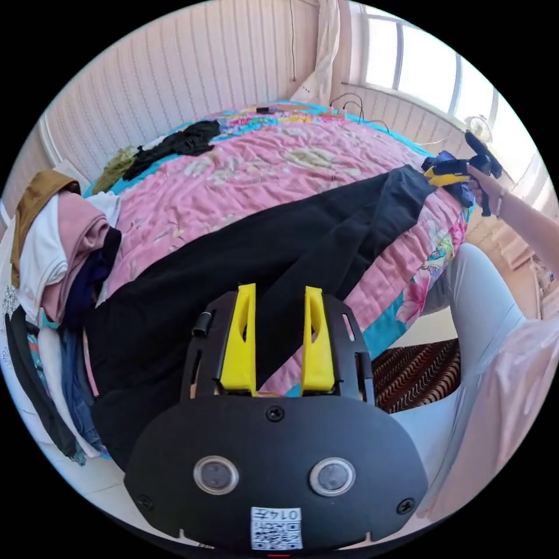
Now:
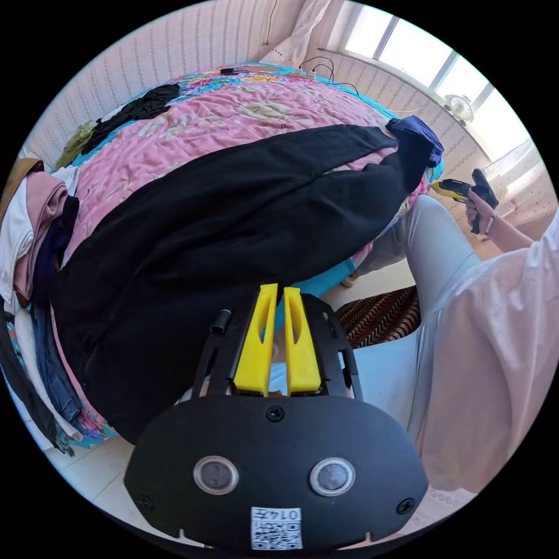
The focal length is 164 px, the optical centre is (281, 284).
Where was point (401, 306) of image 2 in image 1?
[442, 362]
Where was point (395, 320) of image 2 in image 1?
[436, 377]
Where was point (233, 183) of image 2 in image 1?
[295, 249]
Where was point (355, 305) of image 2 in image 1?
[395, 353]
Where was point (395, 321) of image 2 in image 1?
[435, 378]
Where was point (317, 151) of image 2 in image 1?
[371, 208]
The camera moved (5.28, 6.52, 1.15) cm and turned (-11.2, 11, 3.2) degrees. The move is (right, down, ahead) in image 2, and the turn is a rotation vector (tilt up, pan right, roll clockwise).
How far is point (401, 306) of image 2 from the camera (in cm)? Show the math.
In image 1: (442, 362)
Lens distortion: too large to triangulate
Estimated depth ≈ 41.1 cm
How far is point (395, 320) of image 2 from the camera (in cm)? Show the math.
In image 1: (436, 377)
Lens distortion: too large to triangulate
Estimated depth ≈ 38.8 cm
